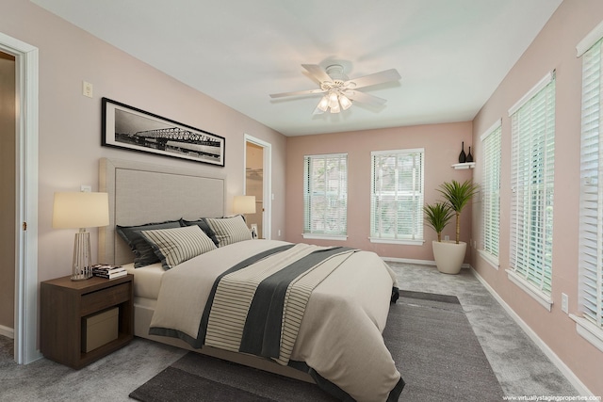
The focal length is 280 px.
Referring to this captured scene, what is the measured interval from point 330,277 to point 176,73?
2866 millimetres

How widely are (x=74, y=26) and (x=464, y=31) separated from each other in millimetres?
3272

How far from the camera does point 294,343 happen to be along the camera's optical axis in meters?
1.75

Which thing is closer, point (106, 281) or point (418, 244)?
point (106, 281)

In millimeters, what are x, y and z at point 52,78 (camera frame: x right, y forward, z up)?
(-1949, 2201, 958)

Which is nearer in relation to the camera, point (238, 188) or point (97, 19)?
point (97, 19)

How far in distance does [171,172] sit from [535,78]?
12.2ft

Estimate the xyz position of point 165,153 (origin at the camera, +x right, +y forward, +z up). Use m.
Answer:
(-1.56, 3.23, 0.54)

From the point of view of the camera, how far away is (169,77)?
10.8ft

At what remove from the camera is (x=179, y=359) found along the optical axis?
2.11 m

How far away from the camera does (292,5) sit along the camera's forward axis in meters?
2.09

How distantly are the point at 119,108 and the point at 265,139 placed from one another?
9.36 feet

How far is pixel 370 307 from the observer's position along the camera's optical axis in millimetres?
1878

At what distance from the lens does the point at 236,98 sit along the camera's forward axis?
13.1 feet

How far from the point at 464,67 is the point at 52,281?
14.0 ft

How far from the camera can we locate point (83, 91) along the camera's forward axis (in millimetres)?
2430

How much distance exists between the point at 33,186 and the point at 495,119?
4.86 metres

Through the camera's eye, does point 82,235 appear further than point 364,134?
No

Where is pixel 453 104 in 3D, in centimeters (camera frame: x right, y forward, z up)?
(225, 416, 143)

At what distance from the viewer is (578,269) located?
1785 millimetres

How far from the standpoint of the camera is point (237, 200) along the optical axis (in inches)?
167

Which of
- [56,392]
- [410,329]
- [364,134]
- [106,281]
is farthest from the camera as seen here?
[364,134]

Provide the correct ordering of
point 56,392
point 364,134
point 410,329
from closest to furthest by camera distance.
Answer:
point 56,392 < point 410,329 < point 364,134
